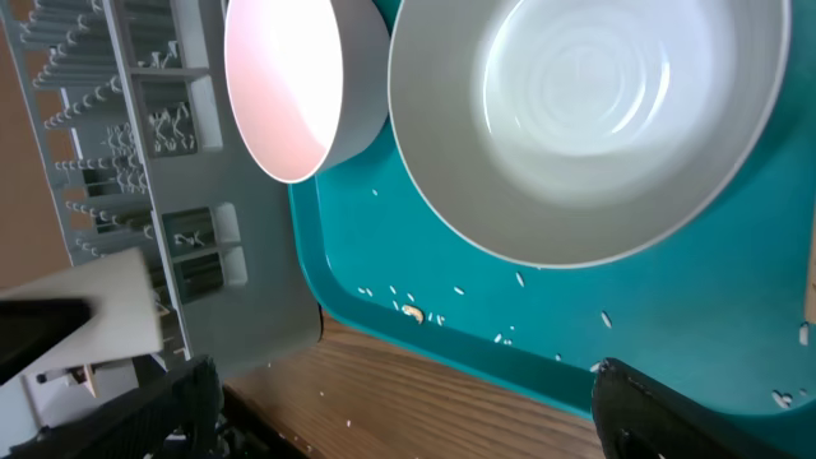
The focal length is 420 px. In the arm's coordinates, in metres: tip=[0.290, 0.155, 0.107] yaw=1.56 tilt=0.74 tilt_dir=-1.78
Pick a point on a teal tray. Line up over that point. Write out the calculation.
Teal tray: at (701, 298)
Going straight down, the gripper lands at: (583, 252)
Error right in the picture: about 0.044 m
Error up in the picture: about -0.008 m
Picture right, in the arm's axes = (cos(yaw), sin(yaw)) = (cos(1.56), sin(1.56)) = (0.011, 1.000)
Picture up, in the arm's axes = (-sin(yaw), cos(yaw)) = (-1.000, 0.011)
Move = error right * picture right + error up * picture up = 0.044 * (0.011, 1.000) + (-0.008) * (-1.000, 0.011) = (0.008, 0.044) m
New position = tip + move = (0.290, 0.155) + (0.008, 0.044) = (0.298, 0.199) m
Length of the move = sqrt(0.008^2 + 0.044^2) = 0.045 m
Lined up to begin with (within 0.02 m)? 0.045 >= 0.02, so no
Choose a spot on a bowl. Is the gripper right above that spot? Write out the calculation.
Bowl: at (582, 107)
Going straight down, the gripper lands at: (583, 252)
Error right in the picture: about -0.007 m
Error up in the picture: about 0.059 m
Picture right, in the arm's axes = (cos(yaw), sin(yaw)) = (cos(1.56), sin(1.56)) = (0.011, 1.000)
Picture up, in the arm's axes = (-sin(yaw), cos(yaw)) = (-1.000, 0.011)
Move = error right * picture right + error up * picture up = -0.007 * (0.011, 1.000) + 0.059 * (-1.000, 0.011) = (-0.059, -0.006) m
New position = tip + move = (0.290, 0.155) + (-0.059, -0.006) = (0.231, 0.149) m
Length of the move = sqrt((-0.059)^2 + (-0.006)^2) = 0.059 m
Lined up (within 0.02 m)? 0.059 >= 0.02, so no
